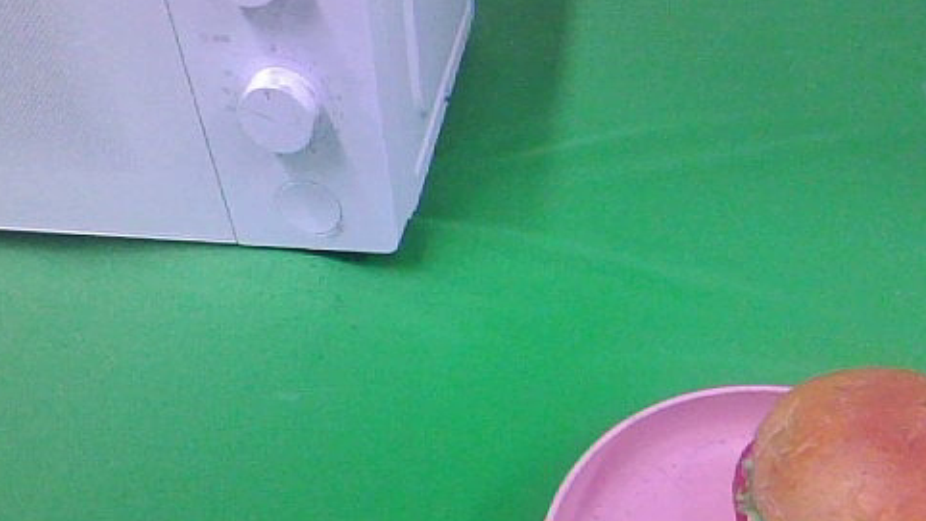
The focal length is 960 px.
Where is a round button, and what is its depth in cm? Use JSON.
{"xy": [279, 108], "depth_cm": 44.9}
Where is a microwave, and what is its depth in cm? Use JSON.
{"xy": [191, 104], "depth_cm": 47.3}
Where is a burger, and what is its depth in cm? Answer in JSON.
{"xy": [886, 489], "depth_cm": 30.6}
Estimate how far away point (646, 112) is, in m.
0.644
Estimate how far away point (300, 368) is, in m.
0.486
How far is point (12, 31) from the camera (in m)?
0.455
